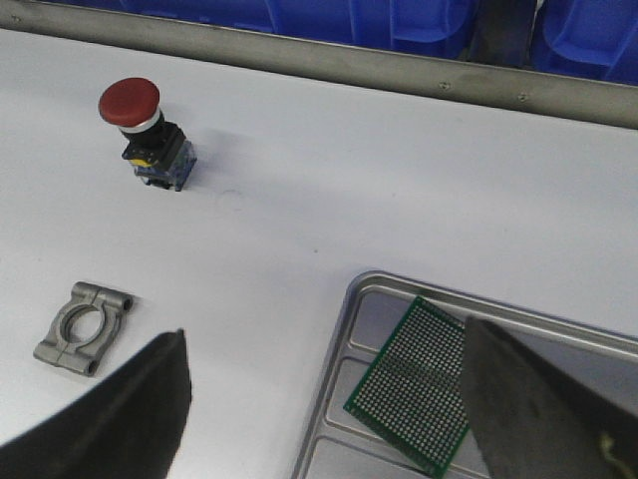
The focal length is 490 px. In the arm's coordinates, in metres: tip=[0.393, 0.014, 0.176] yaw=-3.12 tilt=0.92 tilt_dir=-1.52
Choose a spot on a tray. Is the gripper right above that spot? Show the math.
Tray: at (340, 448)
Spot straight below the gripper: (339, 458)
Error right in the image ≈ 0.001 m
Error up in the image ≈ 0.005 m
Image right, in the arm's axes = (cos(yaw), sin(yaw)) = (cos(-3.12), sin(-3.12)) = (-1.000, -0.022)
Image up, in the arm's axes = (-sin(yaw), cos(yaw)) = (0.022, -1.000)
Move = error right × image right + error up × image up = 0.001 × (-1.000, -0.022) + 0.005 × (0.022, -1.000) = (-0.001, -0.005) m
Goal = tip + move = (0.393, 0.014) + (-0.001, -0.005) = (0.392, 0.009) m
Distance to move = √((-0.001)² + (-0.005)²) = 0.005 m
Lined up (within 0.02 m)? 0.005 < 0.02, so yes
